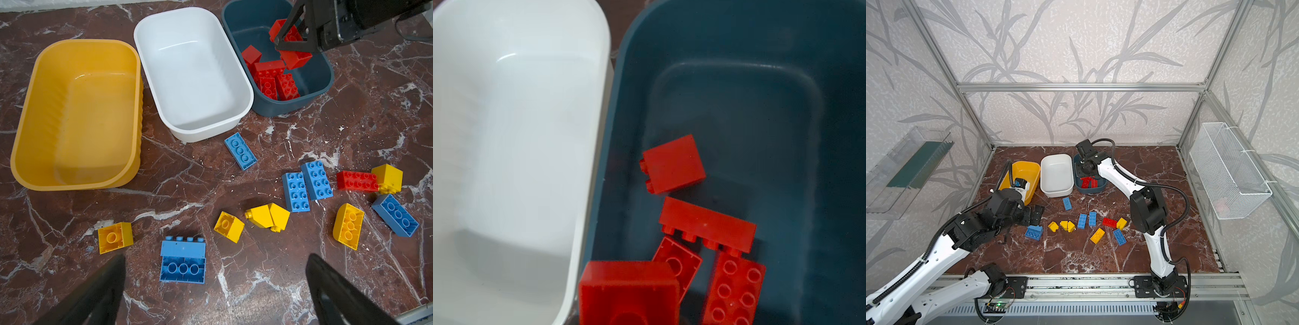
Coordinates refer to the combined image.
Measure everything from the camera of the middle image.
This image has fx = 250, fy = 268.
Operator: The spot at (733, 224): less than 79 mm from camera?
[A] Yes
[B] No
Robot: [B] No
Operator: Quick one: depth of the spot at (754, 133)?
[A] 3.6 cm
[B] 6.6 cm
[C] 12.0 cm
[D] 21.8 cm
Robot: [D] 21.8 cm
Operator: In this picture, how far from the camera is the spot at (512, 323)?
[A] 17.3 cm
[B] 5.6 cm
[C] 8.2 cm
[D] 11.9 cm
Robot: [A] 17.3 cm
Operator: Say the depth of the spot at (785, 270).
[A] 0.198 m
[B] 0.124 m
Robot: [A] 0.198 m
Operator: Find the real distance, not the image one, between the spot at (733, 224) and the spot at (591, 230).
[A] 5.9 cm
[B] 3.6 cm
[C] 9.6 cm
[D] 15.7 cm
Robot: [C] 9.6 cm
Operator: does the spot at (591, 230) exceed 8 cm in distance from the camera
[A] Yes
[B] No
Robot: [A] Yes
